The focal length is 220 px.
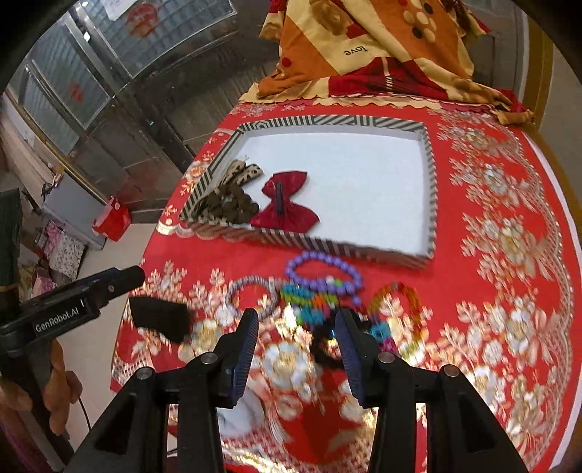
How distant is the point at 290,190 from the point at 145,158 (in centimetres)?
135.8

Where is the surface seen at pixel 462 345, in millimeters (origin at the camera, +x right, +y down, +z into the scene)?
(168, 87, 163)

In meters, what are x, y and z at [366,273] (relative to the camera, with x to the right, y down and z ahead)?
(0.076, 0.016, 0.227)

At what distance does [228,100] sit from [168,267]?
81.9 cm

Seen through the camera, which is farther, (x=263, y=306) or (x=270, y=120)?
(x=270, y=120)

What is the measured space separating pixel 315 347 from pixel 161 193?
5.903 feet

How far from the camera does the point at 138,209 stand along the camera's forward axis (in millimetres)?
1910

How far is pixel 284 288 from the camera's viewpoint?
22.5 centimetres

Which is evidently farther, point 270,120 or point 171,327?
point 270,120

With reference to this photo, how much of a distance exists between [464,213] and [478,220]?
2.2cm

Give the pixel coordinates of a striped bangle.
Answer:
[251,291]

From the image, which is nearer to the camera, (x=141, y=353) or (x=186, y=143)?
(x=141, y=353)

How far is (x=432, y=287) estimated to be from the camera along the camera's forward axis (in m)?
0.199

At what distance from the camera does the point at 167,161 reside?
3.590ft

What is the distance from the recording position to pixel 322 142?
330 millimetres

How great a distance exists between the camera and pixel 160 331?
0.798ft

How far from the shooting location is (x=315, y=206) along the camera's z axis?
278 mm

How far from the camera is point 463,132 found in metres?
0.273
